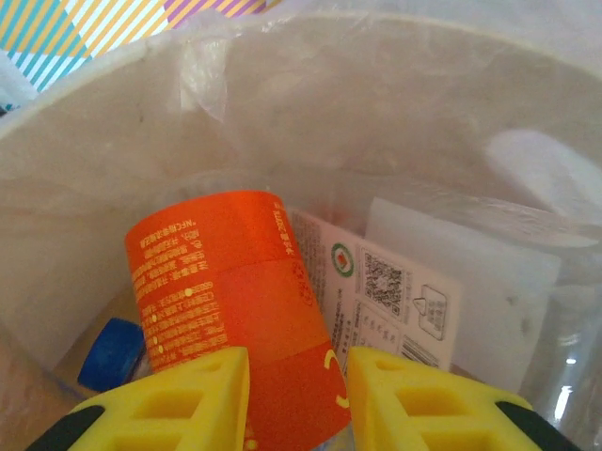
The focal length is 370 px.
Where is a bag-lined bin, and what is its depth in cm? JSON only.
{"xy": [329, 113], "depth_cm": 15.0}
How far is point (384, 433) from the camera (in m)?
0.061
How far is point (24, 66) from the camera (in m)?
0.385
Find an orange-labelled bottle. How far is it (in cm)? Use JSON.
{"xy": [227, 283], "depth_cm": 10.3}
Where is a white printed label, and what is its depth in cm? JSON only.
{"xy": [395, 301], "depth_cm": 11.4}
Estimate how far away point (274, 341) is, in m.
0.100
